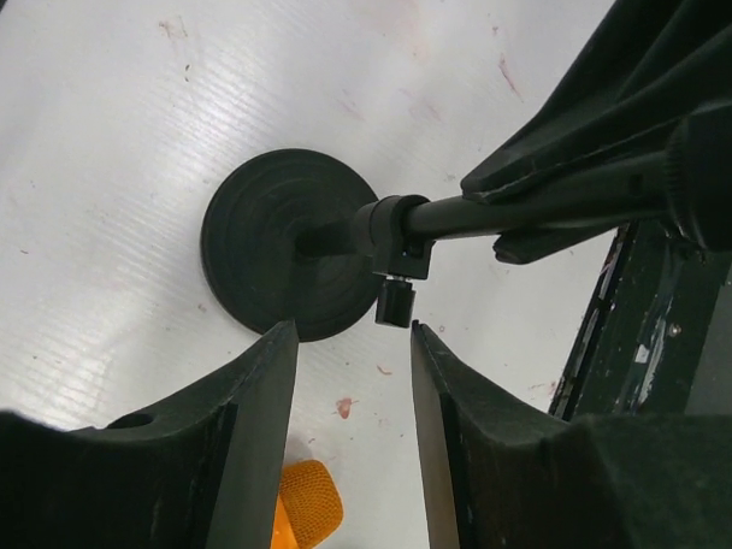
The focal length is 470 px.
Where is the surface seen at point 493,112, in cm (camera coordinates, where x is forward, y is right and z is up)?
(35.2, 9.6, 12.2)

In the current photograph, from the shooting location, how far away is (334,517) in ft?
0.848

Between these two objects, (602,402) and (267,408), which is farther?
(602,402)

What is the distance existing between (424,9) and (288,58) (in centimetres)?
11.2

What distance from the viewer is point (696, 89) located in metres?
0.083

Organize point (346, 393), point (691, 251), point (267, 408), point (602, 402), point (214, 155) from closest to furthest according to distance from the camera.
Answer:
point (267, 408), point (214, 155), point (346, 393), point (602, 402), point (691, 251)

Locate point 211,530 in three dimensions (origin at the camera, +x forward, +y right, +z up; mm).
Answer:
(68, -22, -37)

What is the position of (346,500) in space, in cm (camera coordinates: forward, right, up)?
(29.9, -1.3, -14.4)

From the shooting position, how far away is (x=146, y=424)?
0.237ft

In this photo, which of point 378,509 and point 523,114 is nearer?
point 378,509

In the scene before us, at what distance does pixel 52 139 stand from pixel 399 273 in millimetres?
206

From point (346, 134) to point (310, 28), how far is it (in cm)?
7.0

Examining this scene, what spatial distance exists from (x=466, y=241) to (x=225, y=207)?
168 mm

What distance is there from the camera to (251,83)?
0.283 metres

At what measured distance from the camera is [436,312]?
1.076 feet

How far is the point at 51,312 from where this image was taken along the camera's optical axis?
24.1cm

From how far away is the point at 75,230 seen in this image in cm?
24.6

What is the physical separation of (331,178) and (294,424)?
153 mm

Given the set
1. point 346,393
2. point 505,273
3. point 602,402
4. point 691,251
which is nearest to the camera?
point 346,393

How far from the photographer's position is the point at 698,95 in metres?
0.083

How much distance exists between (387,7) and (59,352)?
29.1 centimetres

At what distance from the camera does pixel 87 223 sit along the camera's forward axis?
0.813 ft

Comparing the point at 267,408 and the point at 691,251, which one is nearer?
the point at 267,408
